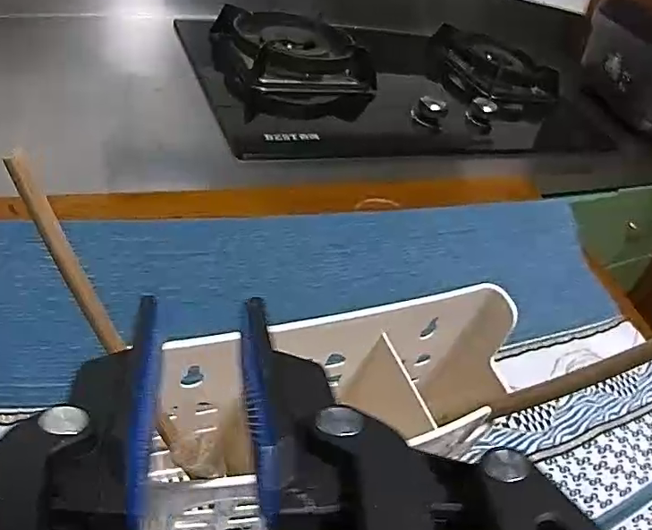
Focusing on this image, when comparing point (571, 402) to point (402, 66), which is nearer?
point (571, 402)

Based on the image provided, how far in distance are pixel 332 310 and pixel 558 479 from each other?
224 millimetres

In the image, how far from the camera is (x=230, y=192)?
20.71 inches

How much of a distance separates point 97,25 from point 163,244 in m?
0.566

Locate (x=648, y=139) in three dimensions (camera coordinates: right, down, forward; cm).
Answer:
(70.6, -22.6, 101.6)

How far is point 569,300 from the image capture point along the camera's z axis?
516 mm

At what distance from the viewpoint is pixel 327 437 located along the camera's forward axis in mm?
80

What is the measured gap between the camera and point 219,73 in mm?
743

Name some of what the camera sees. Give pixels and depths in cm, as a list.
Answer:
- white slotted utensil holder [419, 340]: 28.3 cm

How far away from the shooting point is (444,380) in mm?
311

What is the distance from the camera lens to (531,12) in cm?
118.9

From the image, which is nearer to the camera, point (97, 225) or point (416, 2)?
point (97, 225)

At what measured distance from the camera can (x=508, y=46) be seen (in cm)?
102.6

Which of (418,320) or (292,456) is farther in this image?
(418,320)

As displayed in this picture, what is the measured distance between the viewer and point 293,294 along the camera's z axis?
0.433 m

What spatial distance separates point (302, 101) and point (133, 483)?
71.0 centimetres

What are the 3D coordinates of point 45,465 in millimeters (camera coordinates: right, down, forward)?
(-38, 30, 69)

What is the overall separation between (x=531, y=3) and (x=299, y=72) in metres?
0.777
